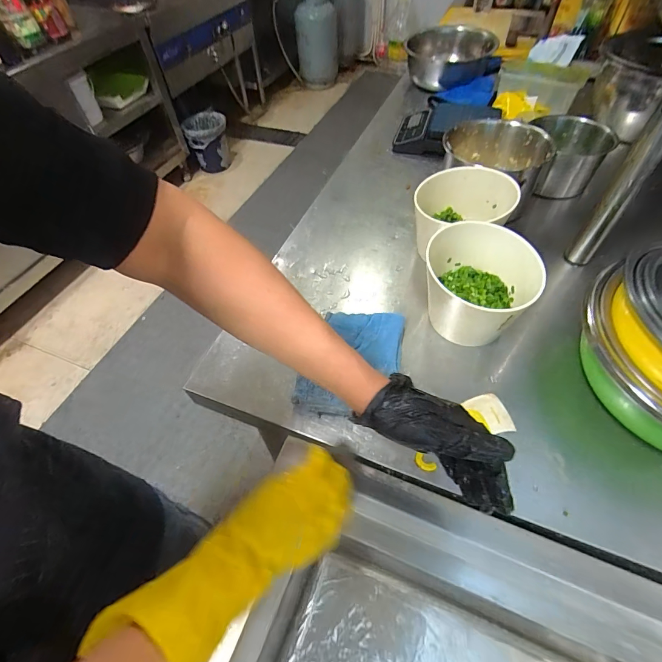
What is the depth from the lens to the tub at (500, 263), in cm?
48.8
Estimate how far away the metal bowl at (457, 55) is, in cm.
100.0
